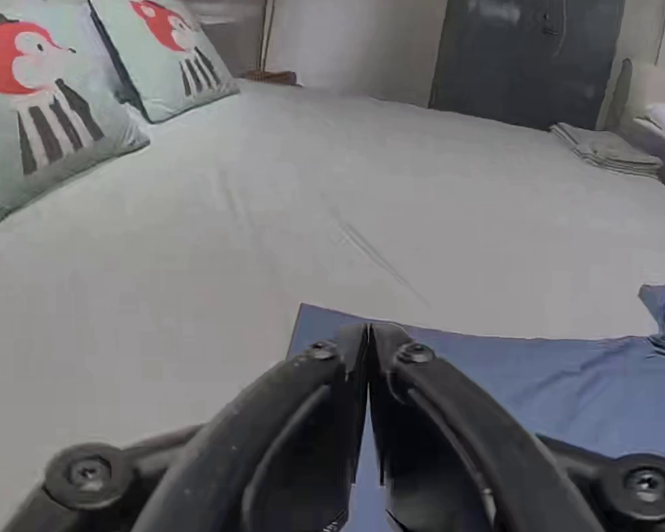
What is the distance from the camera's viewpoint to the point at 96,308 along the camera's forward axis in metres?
0.368

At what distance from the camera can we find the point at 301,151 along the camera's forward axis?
0.758 metres

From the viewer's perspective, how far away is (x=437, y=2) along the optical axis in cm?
216.6

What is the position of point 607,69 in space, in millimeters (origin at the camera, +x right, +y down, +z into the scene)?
(2181, -1441, 2151)

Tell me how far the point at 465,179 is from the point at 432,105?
87.90 inches

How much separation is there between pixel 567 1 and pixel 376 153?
2582 mm

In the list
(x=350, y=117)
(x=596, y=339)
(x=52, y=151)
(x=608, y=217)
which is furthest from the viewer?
(x=350, y=117)

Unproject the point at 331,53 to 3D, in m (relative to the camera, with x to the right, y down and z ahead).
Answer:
(-0.036, -1.579, 2.525)

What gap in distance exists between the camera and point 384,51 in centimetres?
245.3

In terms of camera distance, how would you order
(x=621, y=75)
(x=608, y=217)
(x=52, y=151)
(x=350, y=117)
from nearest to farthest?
(x=52, y=151) < (x=608, y=217) < (x=350, y=117) < (x=621, y=75)

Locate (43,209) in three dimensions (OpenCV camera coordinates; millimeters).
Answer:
(-450, -55, 481)

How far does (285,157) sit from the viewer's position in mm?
729

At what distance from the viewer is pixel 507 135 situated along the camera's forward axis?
3.448 ft

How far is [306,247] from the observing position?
0.500 meters

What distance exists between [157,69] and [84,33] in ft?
0.775

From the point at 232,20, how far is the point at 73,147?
6.125ft

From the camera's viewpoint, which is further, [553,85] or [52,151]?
[553,85]

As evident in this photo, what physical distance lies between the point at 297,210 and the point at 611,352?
46.9 centimetres

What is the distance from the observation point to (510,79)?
239.5 centimetres

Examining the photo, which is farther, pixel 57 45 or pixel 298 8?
pixel 298 8

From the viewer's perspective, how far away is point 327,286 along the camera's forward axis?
44.4 cm

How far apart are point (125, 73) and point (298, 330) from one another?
0.821 m

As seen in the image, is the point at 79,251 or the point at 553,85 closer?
the point at 79,251
